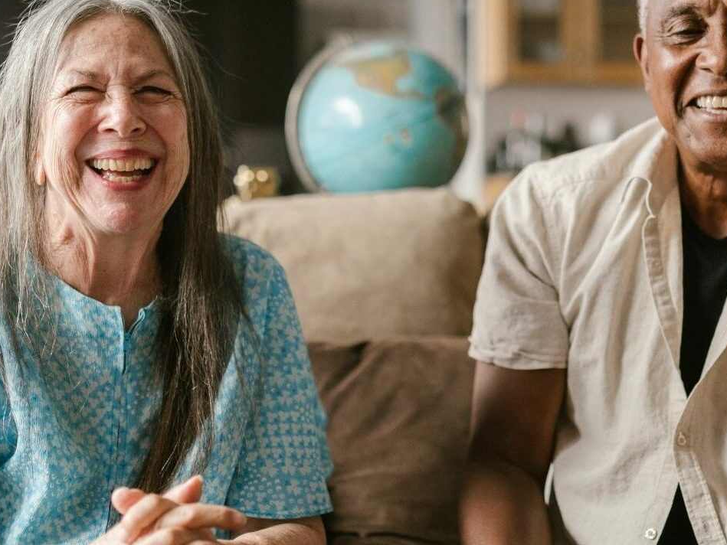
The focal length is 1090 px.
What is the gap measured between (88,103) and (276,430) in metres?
0.44

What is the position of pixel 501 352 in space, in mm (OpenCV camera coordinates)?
(175, 101, 1379)

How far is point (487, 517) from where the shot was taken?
1.32 metres

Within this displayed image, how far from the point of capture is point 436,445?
1.60 meters

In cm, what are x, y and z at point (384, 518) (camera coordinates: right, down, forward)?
(3, 35, 155)

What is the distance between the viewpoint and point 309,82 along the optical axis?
219cm

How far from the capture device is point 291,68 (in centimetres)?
660

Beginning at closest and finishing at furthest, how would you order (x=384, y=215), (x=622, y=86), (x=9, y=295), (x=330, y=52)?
(x=9, y=295), (x=384, y=215), (x=330, y=52), (x=622, y=86)

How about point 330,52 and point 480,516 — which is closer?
point 480,516

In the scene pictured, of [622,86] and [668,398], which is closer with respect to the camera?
[668,398]

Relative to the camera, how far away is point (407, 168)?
210 centimetres

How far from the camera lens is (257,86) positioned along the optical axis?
6.49 meters

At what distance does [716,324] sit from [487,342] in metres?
0.28

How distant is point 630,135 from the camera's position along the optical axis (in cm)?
145

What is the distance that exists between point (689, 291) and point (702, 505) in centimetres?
26

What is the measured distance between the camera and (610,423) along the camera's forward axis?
1.35 metres

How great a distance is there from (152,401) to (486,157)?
4.52 meters

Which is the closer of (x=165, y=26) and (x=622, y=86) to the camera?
(x=165, y=26)

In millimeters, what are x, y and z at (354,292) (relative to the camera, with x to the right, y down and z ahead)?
(-15, 32, 1788)

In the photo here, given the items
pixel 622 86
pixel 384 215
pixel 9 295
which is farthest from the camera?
pixel 622 86

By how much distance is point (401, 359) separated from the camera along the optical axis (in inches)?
65.3

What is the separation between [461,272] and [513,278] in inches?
16.5

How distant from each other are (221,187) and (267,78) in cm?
524
